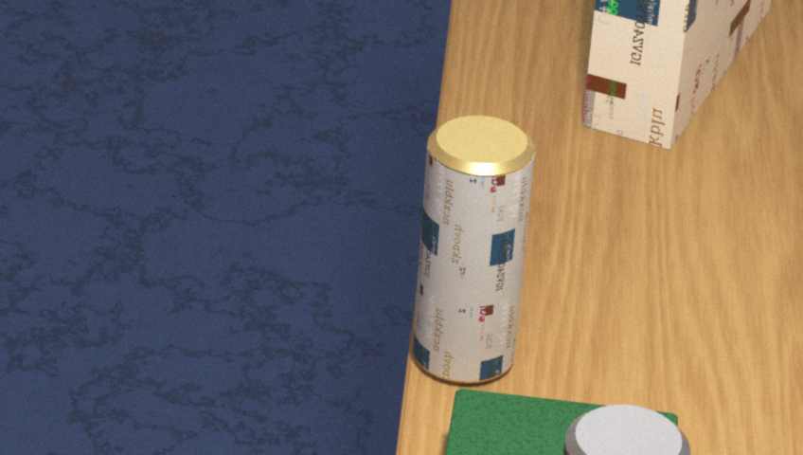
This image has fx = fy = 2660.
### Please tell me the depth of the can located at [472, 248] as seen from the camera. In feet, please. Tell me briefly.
The distance between the lens and the can located at [472, 248] is 4 ft.

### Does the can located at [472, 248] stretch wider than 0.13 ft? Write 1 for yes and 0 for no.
1

